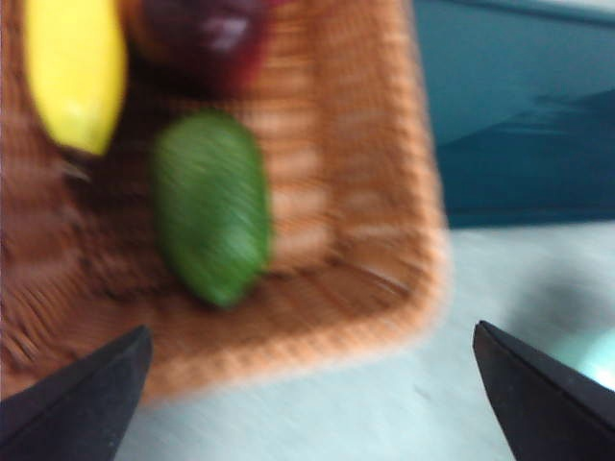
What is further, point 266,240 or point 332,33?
point 332,33

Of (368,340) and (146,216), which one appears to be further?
(146,216)

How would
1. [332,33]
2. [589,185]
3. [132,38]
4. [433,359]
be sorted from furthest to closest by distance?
[589,185], [433,359], [332,33], [132,38]

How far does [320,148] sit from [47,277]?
0.148 m

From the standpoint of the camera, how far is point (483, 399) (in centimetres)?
27.8

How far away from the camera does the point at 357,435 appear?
0.831ft

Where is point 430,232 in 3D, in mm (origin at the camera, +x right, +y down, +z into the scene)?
(55, 1, 205)

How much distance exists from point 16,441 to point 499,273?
275 millimetres

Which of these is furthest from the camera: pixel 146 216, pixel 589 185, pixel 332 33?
pixel 589 185

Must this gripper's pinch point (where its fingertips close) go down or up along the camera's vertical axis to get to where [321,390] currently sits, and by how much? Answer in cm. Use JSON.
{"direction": "down", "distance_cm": 6.1}

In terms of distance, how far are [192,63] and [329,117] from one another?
86mm

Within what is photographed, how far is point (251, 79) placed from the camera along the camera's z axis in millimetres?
203

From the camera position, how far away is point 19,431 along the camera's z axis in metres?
0.075

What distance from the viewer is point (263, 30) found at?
0.622ft

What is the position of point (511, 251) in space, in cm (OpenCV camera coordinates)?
(13.2, 1.3, 29.3)

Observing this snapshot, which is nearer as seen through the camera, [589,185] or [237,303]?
[237,303]

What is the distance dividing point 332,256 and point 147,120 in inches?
4.78

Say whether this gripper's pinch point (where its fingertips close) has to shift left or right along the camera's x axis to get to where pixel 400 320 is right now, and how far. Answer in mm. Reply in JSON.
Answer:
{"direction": "right", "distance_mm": 38}

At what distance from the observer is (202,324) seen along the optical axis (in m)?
0.196

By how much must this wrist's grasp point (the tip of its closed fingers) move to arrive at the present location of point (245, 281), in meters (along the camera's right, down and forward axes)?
(-0.031, -0.007, 0.068)

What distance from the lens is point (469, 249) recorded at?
0.930 ft

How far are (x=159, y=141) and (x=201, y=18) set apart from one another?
53 millimetres

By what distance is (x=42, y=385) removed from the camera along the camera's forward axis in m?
0.089

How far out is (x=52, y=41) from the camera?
0.576 feet

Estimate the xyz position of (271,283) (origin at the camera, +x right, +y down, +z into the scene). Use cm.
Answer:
(-2.3, 2.8, 23.3)

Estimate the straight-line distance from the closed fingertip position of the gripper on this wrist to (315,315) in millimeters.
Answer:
79

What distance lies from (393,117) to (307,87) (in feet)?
0.205
